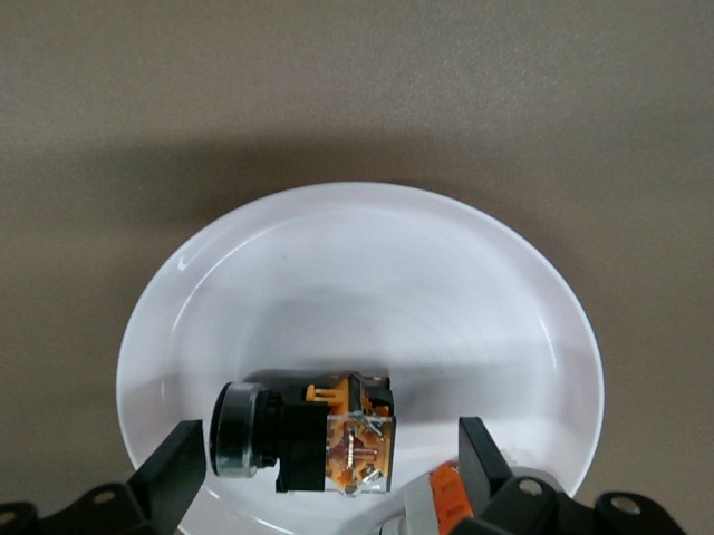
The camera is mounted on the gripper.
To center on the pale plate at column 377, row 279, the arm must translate right.
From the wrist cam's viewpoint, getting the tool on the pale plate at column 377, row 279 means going up.
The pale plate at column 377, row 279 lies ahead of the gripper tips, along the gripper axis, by 7 mm.
